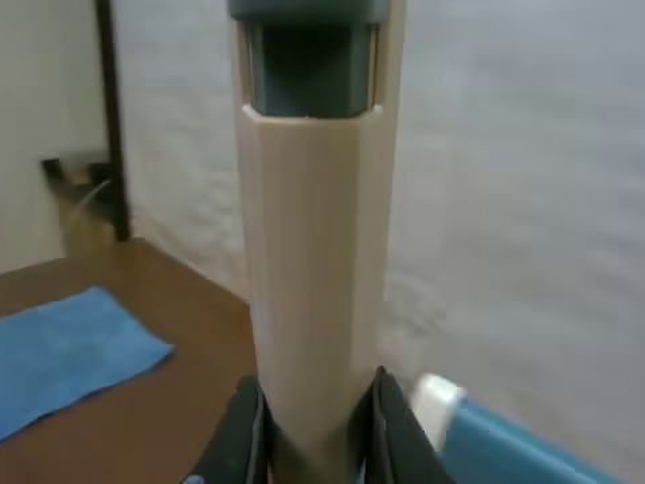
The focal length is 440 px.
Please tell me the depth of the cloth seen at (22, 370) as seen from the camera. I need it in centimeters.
63.6 centimeters.
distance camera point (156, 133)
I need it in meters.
0.936 meters.
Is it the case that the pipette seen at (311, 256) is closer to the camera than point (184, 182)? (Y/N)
Y.
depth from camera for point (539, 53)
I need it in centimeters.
42.1 centimeters.
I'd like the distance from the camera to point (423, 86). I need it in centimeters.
50.6 centimeters.
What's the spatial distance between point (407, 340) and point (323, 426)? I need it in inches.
21.1 inches.
